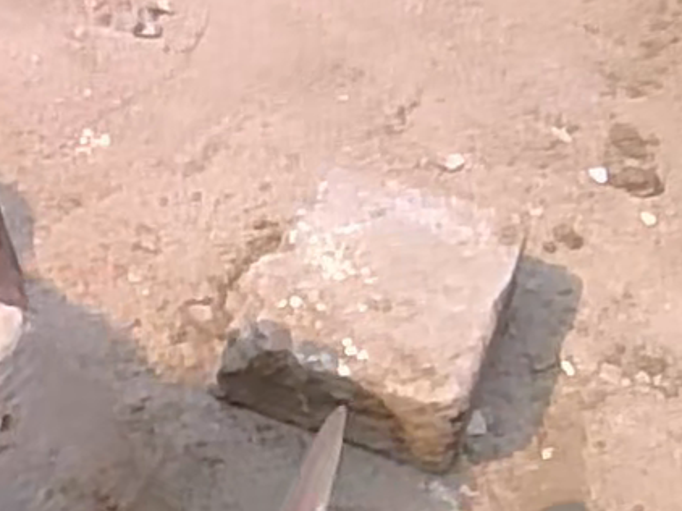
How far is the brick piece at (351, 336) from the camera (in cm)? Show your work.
Edges: (232, 285), (484, 367)
True size ~ 12.1 cm
Apparent size = sqrt((484 - 232)**2 + (367 - 285)**2) = 265 px
Focal length ~ 1150 px
Depth = focal length * true size / apparent size = 1150 * 12.1 / 265 = 52.5 cm
